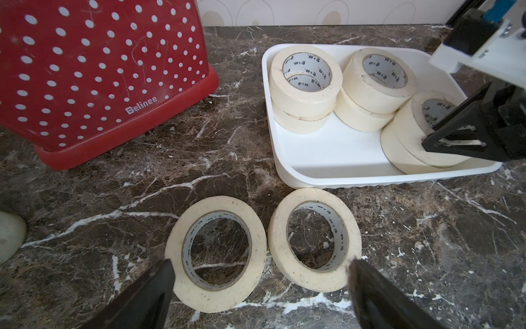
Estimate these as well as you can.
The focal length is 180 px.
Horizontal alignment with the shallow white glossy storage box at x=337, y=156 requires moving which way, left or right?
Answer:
Right.
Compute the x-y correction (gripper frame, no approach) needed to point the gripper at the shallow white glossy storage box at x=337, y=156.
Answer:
0.133 meters to the right, 0.047 meters down.
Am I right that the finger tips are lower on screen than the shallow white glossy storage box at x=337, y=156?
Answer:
Yes.
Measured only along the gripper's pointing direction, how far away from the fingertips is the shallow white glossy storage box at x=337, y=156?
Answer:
0.232 meters.
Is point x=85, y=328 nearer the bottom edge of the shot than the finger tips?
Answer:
Yes.
